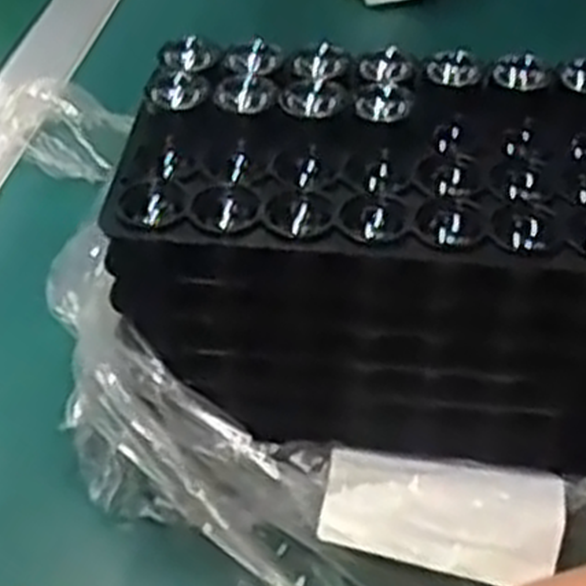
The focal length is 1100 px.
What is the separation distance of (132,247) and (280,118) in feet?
0.222

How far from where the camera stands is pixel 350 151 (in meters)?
0.366

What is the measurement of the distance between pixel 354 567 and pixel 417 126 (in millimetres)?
146

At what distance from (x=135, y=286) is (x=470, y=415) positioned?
0.408 feet

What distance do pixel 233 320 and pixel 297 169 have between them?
0.055m

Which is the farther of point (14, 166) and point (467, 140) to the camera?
point (14, 166)

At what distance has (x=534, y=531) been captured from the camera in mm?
368

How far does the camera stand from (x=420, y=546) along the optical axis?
0.362m

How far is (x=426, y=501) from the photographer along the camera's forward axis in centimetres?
36.7

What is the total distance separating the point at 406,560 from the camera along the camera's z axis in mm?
362

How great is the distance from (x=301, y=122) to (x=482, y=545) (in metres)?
0.151

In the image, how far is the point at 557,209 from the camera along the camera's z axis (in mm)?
346

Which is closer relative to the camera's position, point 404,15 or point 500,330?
point 500,330

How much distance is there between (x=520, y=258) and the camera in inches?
13.06

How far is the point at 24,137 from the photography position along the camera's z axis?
1.817 ft

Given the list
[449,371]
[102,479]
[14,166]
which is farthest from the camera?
[14,166]

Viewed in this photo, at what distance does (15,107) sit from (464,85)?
0.879ft

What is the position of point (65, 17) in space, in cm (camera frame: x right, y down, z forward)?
(-22.0, -26.7, 105.2)

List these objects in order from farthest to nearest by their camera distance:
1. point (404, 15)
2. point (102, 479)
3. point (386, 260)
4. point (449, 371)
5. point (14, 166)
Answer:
point (404, 15) → point (14, 166) → point (102, 479) → point (449, 371) → point (386, 260)

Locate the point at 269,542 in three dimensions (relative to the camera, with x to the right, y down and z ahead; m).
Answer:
(-0.008, 0.084, 0.375)

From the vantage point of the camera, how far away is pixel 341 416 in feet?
1.282

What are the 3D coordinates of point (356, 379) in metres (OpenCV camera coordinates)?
(0.022, 0.029, 0.379)

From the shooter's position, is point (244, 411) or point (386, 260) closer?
point (386, 260)
